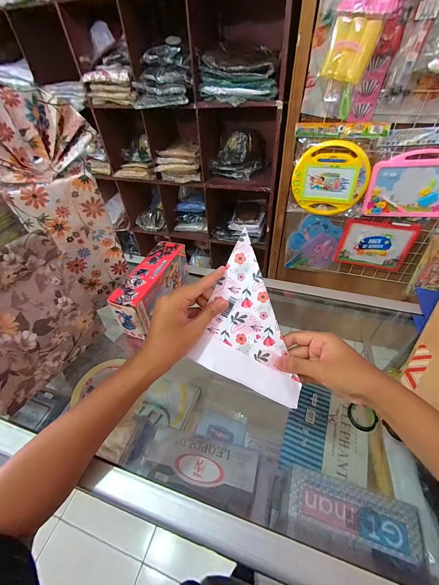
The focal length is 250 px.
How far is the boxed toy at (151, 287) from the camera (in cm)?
42.3
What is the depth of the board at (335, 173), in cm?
100.7
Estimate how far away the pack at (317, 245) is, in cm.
124.2
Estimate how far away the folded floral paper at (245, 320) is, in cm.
29.9
